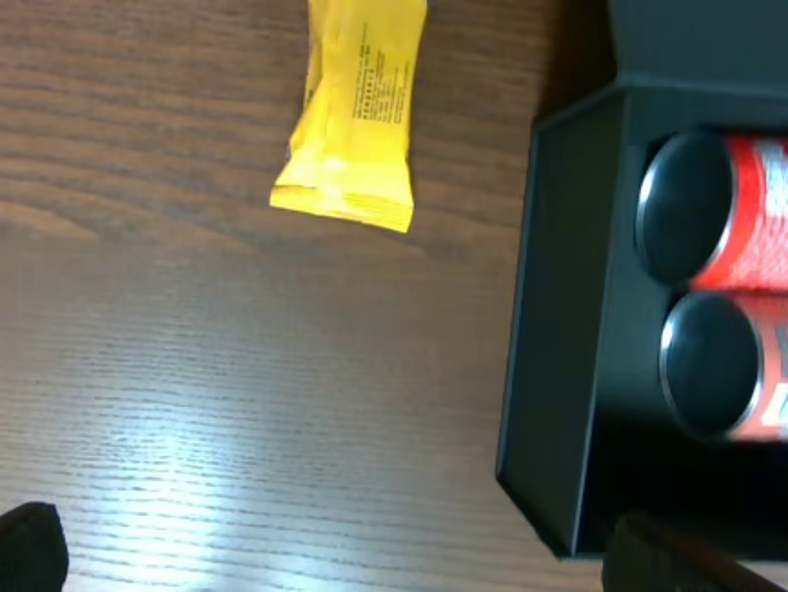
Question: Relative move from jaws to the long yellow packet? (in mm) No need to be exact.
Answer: Right by 7 mm, up by 15 mm, forward by 194 mm

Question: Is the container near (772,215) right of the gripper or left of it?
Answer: Right

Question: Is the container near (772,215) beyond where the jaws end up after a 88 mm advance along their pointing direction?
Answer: Yes

